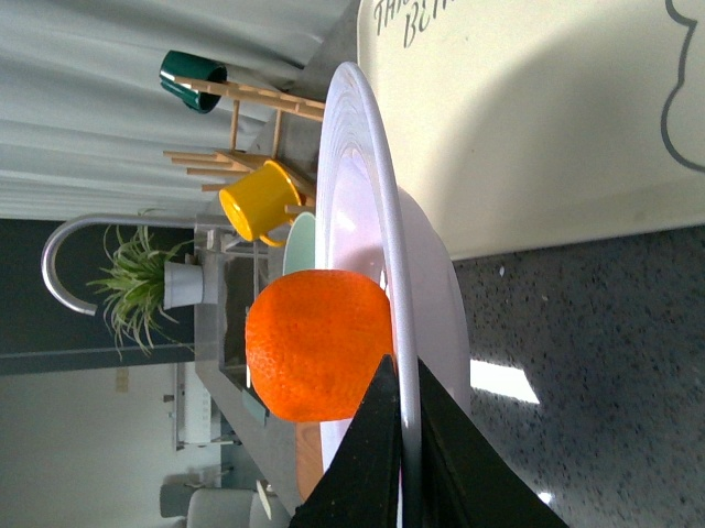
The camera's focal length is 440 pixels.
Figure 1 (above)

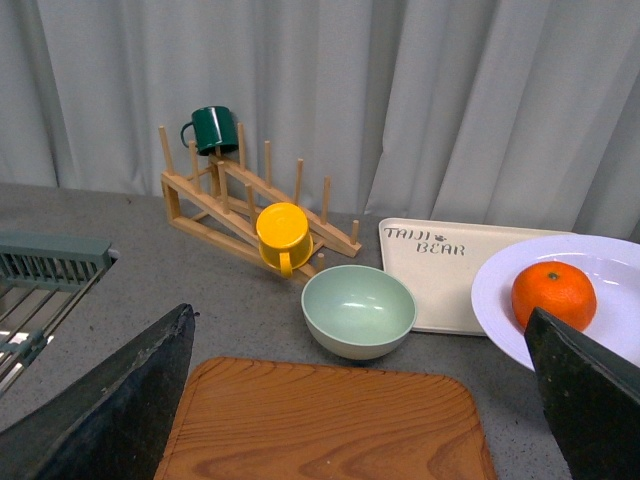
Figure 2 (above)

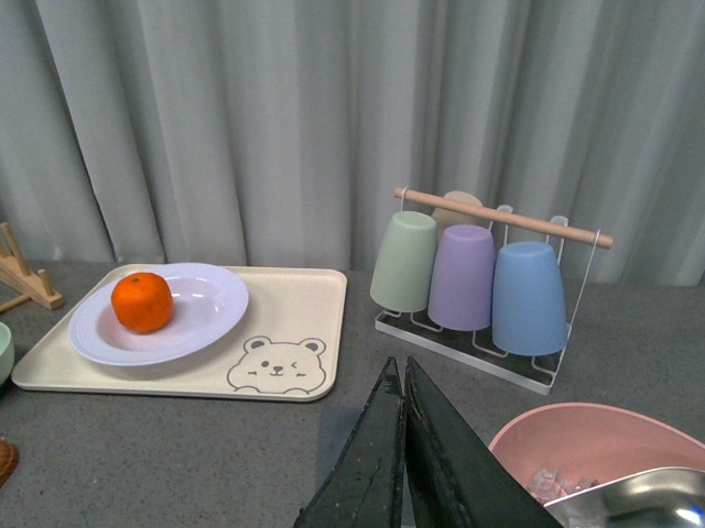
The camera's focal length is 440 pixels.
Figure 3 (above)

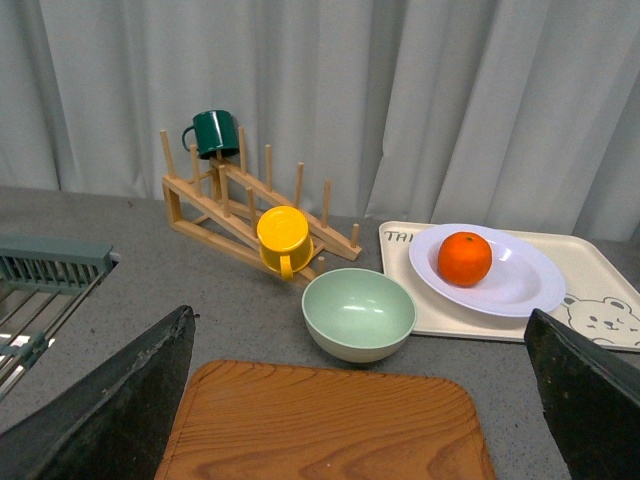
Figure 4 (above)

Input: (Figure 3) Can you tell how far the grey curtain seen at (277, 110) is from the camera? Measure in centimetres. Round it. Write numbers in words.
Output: sixty-one centimetres
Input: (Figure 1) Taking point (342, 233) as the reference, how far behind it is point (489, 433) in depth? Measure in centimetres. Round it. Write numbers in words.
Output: four centimetres
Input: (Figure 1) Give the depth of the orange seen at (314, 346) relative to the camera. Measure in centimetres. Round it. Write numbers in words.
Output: fifteen centimetres
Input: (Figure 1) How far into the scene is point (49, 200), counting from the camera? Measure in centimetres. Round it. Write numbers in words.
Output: one hundred thirty-one centimetres
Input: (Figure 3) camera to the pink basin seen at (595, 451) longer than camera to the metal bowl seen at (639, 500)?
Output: yep
